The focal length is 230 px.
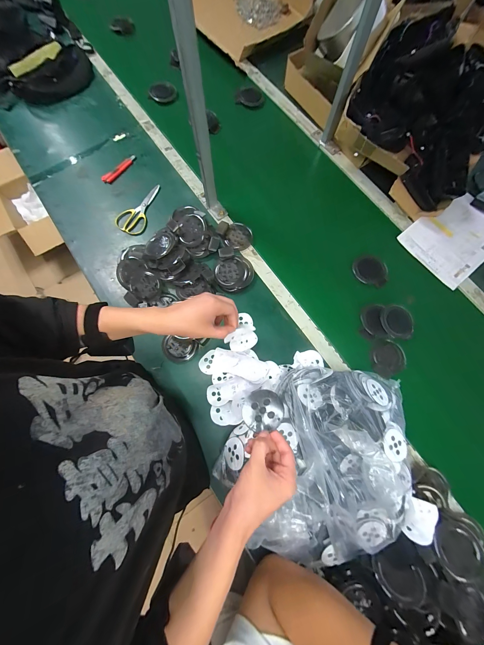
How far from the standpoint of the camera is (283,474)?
290 mm

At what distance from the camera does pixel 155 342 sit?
0.59 metres

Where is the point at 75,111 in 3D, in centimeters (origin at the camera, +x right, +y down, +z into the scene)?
(-56.0, -71.2, 77.3)

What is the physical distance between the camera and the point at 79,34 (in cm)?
83.9

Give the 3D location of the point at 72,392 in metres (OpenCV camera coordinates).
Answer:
(-0.189, 0.078, 0.256)

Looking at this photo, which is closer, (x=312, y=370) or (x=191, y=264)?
(x=312, y=370)

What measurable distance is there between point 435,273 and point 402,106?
1.492ft

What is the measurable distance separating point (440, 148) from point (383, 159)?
14.2 cm

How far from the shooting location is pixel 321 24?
0.68 m

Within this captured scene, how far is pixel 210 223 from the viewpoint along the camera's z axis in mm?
670

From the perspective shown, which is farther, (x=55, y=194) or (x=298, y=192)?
(x=298, y=192)

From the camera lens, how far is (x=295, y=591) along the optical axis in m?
0.40

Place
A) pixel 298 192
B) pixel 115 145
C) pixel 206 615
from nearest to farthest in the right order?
pixel 206 615 < pixel 115 145 < pixel 298 192

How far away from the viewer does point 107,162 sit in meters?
0.74

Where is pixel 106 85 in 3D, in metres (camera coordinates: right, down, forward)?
(-0.470, -0.820, 0.794)

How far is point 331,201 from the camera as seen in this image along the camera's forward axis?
2.879ft

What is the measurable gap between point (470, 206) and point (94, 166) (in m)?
1.18

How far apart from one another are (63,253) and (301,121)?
5.221ft

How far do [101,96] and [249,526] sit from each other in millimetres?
1231

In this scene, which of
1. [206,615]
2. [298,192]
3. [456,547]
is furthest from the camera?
[298,192]

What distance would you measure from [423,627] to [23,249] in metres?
2.23

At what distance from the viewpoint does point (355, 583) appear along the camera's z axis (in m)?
0.46

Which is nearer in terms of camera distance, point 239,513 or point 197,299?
point 239,513
